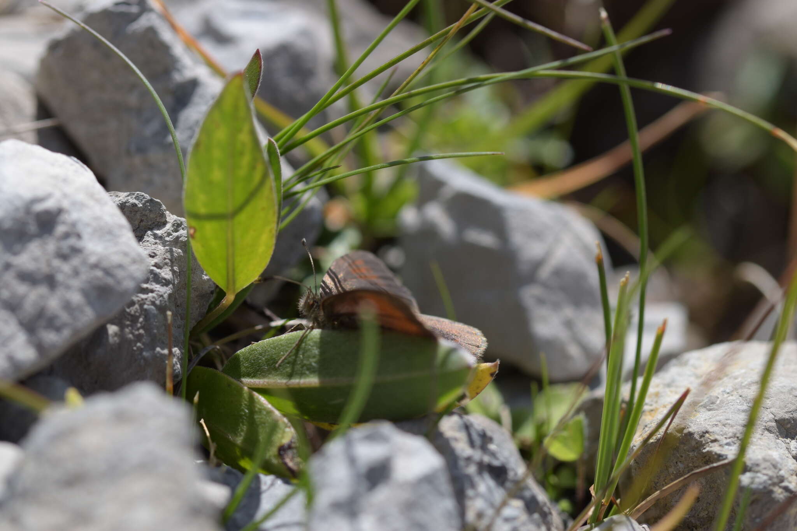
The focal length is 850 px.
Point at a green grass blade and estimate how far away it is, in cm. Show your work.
Position in the image: (638, 194)
Endpoints: (603, 11), (630, 409)
Apparent size = √((630 - 603)² + (409 - 11)²) = 399 px
Physical size ≈ 6.8 cm
Distance = focal length · physical size / apparent size = 850 · 6.8 / 399 = 14.5 cm
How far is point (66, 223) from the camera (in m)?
0.115
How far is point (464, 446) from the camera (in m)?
0.123
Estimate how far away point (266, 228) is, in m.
0.124
